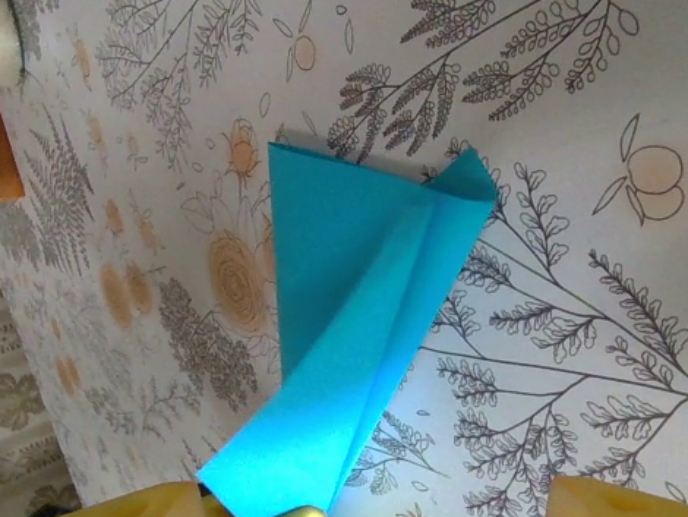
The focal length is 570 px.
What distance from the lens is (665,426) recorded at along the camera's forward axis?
0.358ft

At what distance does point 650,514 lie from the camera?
71 millimetres

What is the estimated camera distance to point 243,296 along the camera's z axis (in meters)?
0.225

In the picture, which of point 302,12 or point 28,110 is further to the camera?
point 28,110

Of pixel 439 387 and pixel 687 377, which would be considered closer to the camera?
pixel 687 377

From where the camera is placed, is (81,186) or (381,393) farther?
(81,186)

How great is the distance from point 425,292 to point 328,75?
64 mm

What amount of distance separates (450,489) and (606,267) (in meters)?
0.086

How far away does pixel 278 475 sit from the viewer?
0.561 ft

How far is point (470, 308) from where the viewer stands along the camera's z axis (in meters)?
0.140

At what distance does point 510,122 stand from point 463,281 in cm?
4.0

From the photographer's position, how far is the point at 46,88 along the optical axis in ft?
1.089

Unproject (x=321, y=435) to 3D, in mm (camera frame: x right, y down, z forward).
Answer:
(-7, 51, 164)

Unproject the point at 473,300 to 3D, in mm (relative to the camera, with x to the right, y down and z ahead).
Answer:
(32, 10, 138)

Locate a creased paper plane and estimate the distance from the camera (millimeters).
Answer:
(350, 320), 144 millimeters

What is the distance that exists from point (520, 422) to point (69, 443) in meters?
0.560

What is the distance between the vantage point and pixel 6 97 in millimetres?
398

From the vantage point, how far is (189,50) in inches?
8.14
